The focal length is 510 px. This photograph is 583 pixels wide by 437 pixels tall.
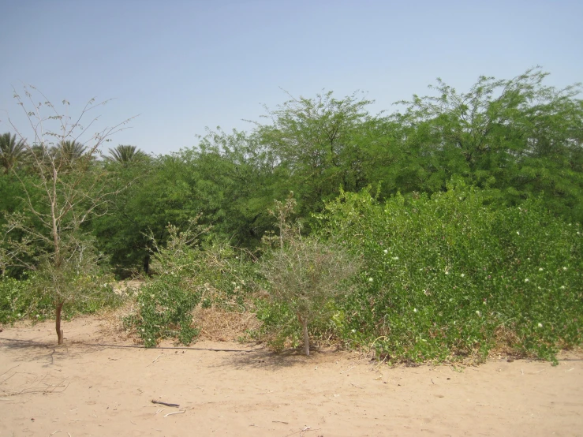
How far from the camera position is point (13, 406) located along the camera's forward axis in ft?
17.3

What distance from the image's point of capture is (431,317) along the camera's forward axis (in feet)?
20.4

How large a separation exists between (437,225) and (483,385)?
3.30 metres

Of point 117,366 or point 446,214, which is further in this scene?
point 446,214

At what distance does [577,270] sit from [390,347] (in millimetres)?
2759

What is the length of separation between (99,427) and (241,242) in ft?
42.9

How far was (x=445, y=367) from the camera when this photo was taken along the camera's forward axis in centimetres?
569

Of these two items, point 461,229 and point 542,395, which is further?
point 461,229

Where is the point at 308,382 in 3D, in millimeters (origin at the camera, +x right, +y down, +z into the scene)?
(190, 1801, 5602)

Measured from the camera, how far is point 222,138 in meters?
19.8

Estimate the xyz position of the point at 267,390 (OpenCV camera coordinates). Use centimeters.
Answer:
(-26, 184, 547)

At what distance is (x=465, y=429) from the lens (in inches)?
166

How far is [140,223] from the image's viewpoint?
1995 centimetres

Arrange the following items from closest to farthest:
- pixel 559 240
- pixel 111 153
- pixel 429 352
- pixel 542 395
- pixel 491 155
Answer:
pixel 542 395 → pixel 429 352 → pixel 559 240 → pixel 491 155 → pixel 111 153

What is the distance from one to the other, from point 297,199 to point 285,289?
8.41 metres

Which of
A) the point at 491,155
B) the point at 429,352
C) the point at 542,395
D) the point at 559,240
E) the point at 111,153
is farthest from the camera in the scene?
the point at 111,153

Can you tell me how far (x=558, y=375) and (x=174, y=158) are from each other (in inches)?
696

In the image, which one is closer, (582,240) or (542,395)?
(542,395)

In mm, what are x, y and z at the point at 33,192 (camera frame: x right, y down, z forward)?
(-9110, -933, 18062)

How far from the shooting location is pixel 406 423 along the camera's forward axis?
441cm

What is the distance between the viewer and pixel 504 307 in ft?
20.6

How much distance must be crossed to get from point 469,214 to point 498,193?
14.0 feet

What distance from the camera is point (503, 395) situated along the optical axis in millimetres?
4867
